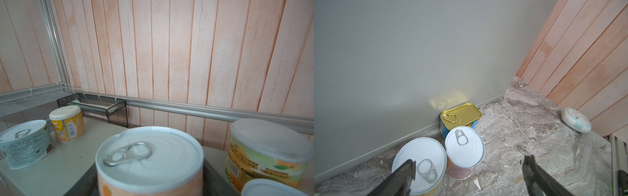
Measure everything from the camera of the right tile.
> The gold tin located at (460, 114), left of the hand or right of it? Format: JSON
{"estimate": "left"}
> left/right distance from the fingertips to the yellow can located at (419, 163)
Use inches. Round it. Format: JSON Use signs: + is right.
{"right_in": -3}
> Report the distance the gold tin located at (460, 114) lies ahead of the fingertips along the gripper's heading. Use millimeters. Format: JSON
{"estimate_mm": 163}
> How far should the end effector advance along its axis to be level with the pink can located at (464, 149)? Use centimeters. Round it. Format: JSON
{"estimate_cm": 8}
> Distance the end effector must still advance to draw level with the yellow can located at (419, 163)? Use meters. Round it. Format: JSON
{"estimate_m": 0.05}
